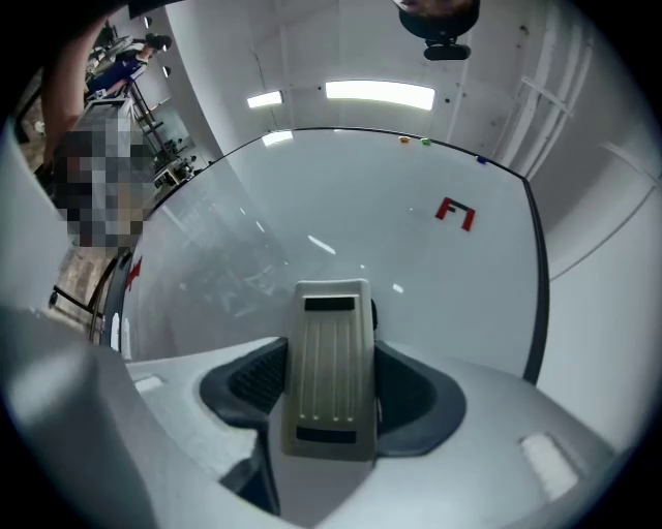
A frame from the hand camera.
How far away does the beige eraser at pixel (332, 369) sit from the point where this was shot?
roughly 7.7 centimetres
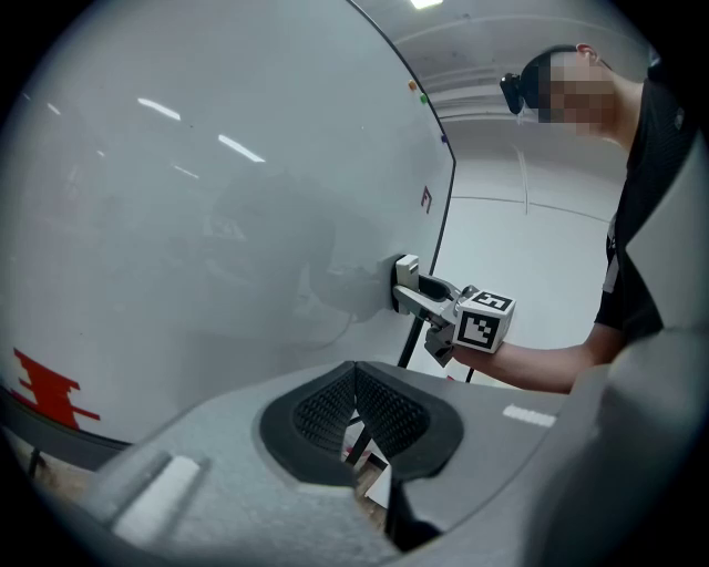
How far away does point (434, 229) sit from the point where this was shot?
roughly 43.0 centimetres
